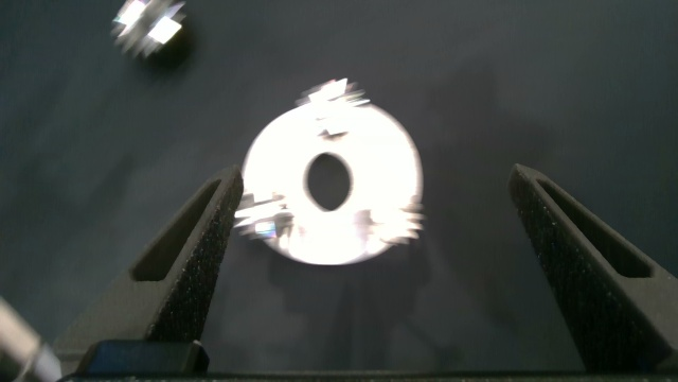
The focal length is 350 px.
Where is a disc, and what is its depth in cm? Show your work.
Pixel: (371, 227)
Endpoints: (326, 265), (331, 80)
Span in pixels = sqrt((331 - 326)^2 + (265 - 80)^2) = 185 px
True span: about 15.3 cm
Depth = focal length * true span / span in pixels = 350 * 15.3 / 185 = 28.9 cm
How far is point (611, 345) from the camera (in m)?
0.075
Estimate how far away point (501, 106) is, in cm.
29.0
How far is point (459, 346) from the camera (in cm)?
27.8
